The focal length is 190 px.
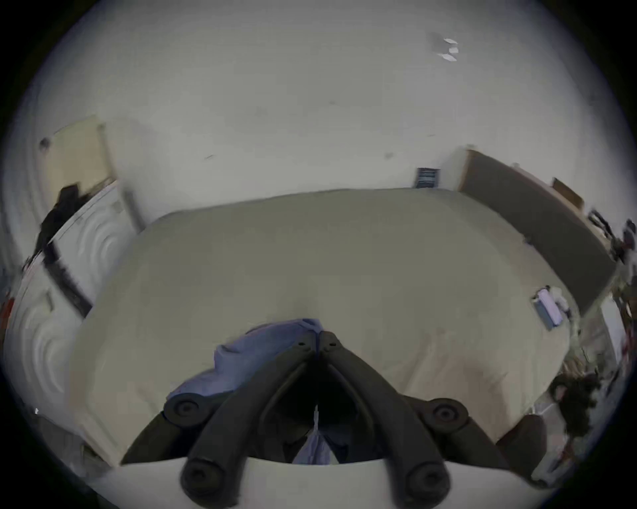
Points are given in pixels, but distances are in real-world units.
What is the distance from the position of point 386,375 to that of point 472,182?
1.236 metres

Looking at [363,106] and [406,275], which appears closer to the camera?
[406,275]

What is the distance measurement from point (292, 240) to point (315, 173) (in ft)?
1.657

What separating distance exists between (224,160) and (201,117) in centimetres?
27.3

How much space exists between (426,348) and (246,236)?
0.646 meters

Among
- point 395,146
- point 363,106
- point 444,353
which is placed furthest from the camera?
point 395,146

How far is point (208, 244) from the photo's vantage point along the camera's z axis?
2.040 ft

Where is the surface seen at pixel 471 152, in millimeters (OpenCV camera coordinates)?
(980, -664, 825)

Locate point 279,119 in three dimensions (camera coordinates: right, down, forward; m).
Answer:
(-0.185, -0.649, 0.735)

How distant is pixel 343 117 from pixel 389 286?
0.826m

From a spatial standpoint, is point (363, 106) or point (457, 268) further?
point (363, 106)

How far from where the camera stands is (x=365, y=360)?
319 mm

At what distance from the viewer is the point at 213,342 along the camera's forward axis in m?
0.345

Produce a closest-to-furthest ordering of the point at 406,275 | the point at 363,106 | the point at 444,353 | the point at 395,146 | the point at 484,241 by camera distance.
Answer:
the point at 444,353 < the point at 406,275 < the point at 484,241 < the point at 363,106 < the point at 395,146

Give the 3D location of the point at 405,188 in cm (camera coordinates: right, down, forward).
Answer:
(53.5, -41.4, 103.2)

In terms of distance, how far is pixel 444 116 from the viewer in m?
0.757

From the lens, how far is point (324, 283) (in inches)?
18.63

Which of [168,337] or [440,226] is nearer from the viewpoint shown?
[168,337]

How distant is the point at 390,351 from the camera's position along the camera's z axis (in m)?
0.329

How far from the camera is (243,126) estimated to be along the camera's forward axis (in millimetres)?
724

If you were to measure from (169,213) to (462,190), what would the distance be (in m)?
1.898

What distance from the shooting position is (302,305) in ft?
1.388

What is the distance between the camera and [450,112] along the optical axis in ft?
2.420
